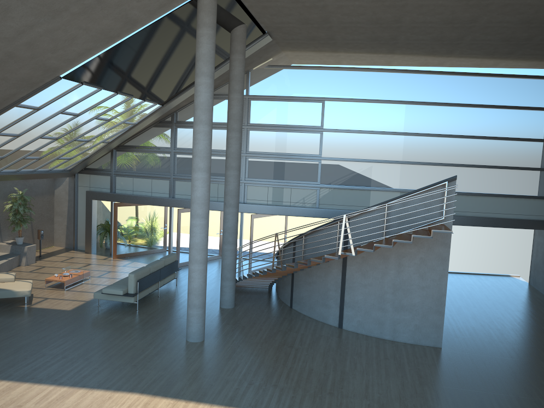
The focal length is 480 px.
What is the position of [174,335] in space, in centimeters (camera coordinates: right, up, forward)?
(-204, -276, 1019)

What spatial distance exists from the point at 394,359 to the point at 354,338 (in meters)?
1.21

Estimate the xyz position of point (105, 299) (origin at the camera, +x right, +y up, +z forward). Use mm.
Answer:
(-4005, -2299, 11682)

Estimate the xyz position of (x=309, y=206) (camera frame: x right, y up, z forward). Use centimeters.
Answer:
(120, -8, 1564)

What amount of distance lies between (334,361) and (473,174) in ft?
29.2

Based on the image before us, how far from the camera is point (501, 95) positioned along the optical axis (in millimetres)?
15083

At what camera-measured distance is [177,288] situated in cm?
1371

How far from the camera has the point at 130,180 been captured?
1705cm

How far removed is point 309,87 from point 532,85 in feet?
22.6

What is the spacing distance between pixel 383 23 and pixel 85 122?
26.8 feet

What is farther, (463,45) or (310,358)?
(463,45)

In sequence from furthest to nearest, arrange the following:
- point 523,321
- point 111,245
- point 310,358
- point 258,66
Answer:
1. point 111,245
2. point 258,66
3. point 523,321
4. point 310,358

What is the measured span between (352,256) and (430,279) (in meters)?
1.70

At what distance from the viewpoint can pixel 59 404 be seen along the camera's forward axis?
23.7ft

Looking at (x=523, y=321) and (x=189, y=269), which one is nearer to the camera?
(x=189, y=269)

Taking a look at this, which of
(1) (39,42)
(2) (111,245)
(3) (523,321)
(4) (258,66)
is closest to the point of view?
(1) (39,42)

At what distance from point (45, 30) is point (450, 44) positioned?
33.3ft

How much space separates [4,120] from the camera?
10.7 metres

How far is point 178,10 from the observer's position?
9.37 metres

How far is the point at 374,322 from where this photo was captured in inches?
419

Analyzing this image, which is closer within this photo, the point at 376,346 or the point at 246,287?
the point at 376,346

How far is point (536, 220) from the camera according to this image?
49.6 ft

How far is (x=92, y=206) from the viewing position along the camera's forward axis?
17424 millimetres
